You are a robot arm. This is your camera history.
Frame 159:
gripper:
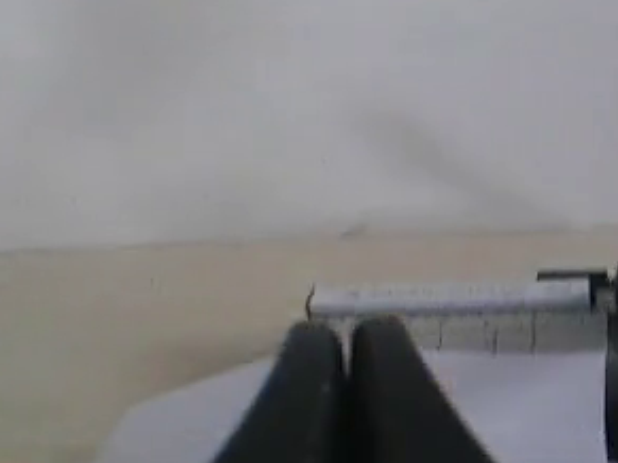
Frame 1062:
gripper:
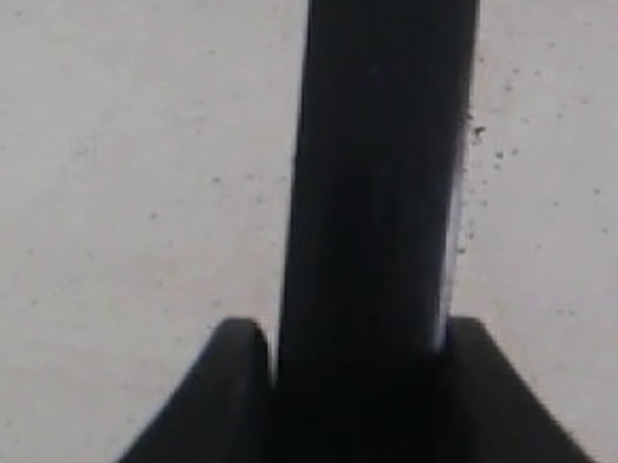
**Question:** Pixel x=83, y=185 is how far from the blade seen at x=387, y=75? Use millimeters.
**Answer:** 86

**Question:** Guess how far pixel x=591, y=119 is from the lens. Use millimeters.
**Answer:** 177

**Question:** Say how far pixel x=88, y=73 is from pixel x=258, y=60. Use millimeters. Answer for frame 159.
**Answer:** 131

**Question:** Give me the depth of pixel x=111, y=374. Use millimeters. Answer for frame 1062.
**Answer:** 183

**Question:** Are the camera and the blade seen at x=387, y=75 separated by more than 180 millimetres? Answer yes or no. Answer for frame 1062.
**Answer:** No

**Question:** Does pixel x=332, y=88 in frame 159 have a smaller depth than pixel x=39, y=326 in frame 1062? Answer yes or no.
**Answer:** No

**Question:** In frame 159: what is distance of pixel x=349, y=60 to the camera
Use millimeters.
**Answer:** 718

